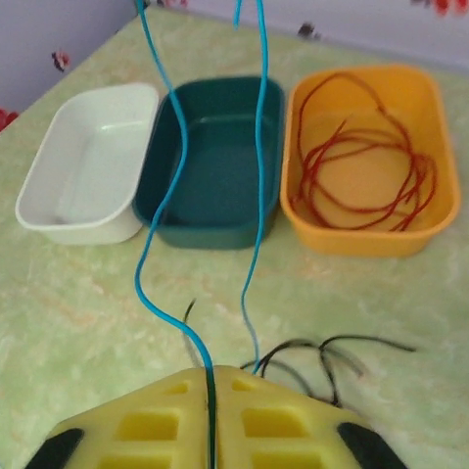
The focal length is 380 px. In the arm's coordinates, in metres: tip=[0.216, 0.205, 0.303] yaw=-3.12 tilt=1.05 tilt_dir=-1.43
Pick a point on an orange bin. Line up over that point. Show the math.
Orange bin: pixel (367, 242)
Going straight down, the gripper lands at: (282, 463)
Gap right in the picture ≈ 0.105 m
Gap up in the picture ≈ 0.175 m
Picture right, in the arm's axes = (cos(yaw), sin(yaw)) = (cos(-3.12), sin(-3.12)) = (-1.000, -0.022)
Picture up, in the arm's axes = (-sin(yaw), cos(yaw)) = (0.022, -1.000)
Move = gap right * picture right + gap up * picture up = 0.105 * (-1.000, -0.022) + 0.175 * (0.022, -1.000) = (-0.101, -0.177) m
Goal = tip + move = (0.216, 0.205) + (-0.101, -0.177) = (0.115, 0.028) m
Length of the move = sqrt((-0.101)^2 + (-0.177)^2) = 0.204 m
Already lined up (within 0.02 m)? 0.204 >= 0.02, so no
